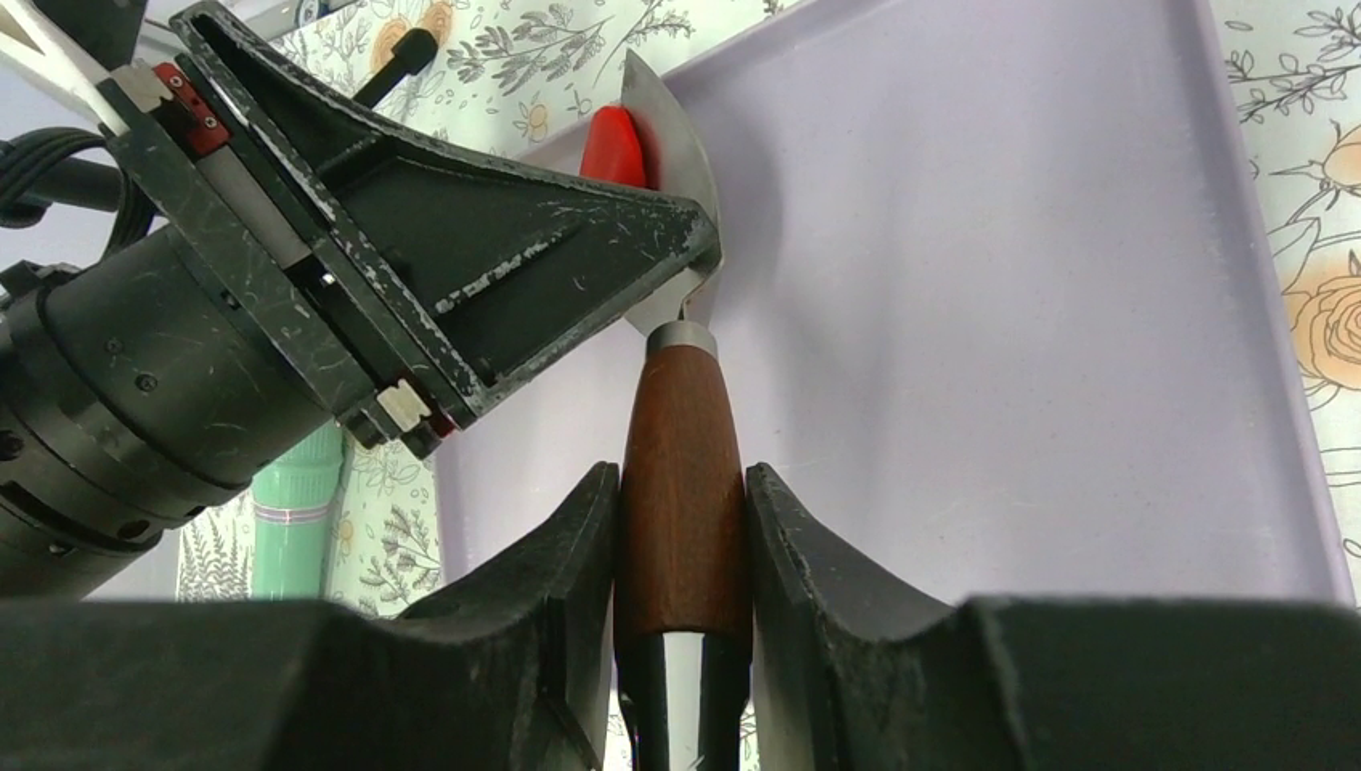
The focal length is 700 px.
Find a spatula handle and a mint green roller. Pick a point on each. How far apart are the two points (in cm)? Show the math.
Spatula handle: pixel (682, 582), depth ≈ 11.0 cm
Mint green roller: pixel (296, 482), depth ≈ 36.5 cm
Offset across the image ≈ 20.7 cm
Depth offset = 36.5 − 11.0 = 25.5 cm
Total distance = √(offset across the image² + depth offset²) = √(20.7² + 25.5²) = 32.8 cm
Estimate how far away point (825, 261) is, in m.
0.225
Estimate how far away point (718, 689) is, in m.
0.101
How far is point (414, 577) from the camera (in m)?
0.351
